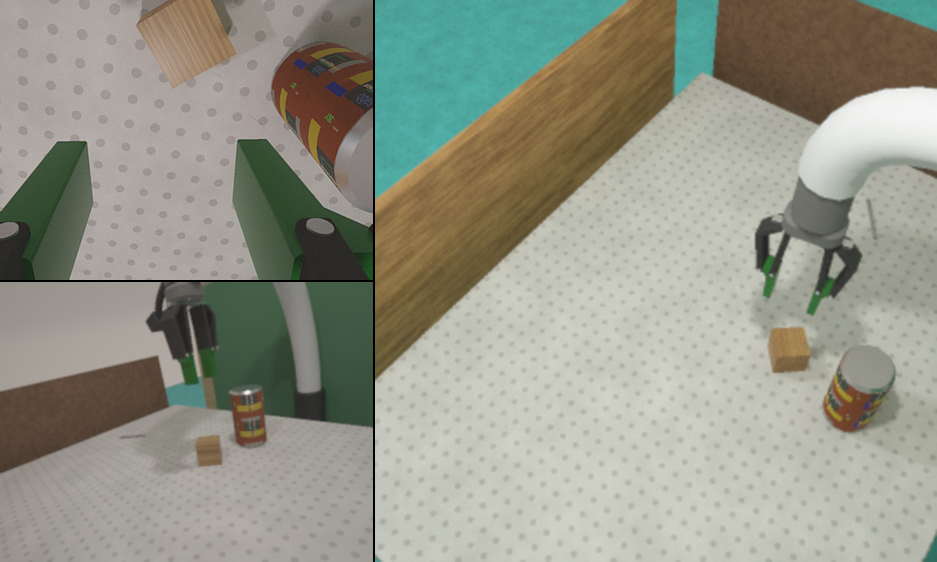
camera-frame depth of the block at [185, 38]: Roughly 212mm.
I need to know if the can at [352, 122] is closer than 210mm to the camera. Yep.
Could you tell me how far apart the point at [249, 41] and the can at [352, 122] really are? Roughly 119mm.
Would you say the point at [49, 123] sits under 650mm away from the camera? Yep.
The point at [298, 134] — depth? Roughly 222mm.
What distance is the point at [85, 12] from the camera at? Roughly 244mm.
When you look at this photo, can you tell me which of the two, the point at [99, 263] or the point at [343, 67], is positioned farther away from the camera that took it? The point at [99, 263].
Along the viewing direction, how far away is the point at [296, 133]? Roughly 230mm.
